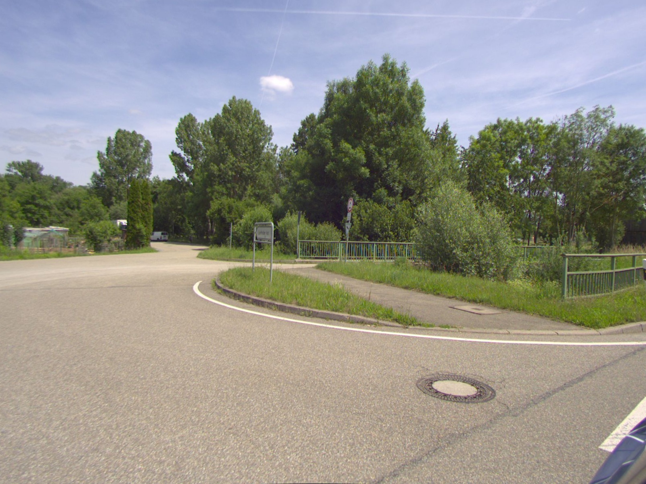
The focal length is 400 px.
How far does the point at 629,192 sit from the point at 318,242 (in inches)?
1418

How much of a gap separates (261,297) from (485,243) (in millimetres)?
9340

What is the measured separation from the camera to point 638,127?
37.2 metres

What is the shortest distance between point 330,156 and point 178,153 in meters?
56.4

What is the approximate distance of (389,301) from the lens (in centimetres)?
824

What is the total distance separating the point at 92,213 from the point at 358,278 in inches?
2464

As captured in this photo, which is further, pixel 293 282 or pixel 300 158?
pixel 300 158

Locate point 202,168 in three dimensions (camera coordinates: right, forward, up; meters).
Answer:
(-20.85, 69.15, 12.32)

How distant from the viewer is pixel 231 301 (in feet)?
27.5

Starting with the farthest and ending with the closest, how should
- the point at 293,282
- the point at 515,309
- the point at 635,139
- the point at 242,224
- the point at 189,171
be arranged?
the point at 189,171 > the point at 635,139 > the point at 242,224 > the point at 293,282 > the point at 515,309

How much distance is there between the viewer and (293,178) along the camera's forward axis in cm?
3172

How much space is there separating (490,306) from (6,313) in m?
8.99

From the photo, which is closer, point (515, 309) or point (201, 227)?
point (515, 309)

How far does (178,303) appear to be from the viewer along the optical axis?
26.3 feet

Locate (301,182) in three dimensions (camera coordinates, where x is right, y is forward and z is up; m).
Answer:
(-1.60, 29.35, 4.25)

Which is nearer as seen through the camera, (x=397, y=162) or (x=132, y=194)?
(x=397, y=162)

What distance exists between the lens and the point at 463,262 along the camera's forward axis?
14.5m

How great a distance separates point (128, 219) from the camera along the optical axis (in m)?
38.7

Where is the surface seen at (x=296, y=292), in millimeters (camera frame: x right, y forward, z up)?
(-533, 8062, -977)

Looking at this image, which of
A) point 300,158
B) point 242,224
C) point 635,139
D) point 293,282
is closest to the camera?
point 293,282

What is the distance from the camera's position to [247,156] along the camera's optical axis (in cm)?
6577

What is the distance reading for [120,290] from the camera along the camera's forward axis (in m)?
9.62

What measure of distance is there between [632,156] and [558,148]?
11.0 meters
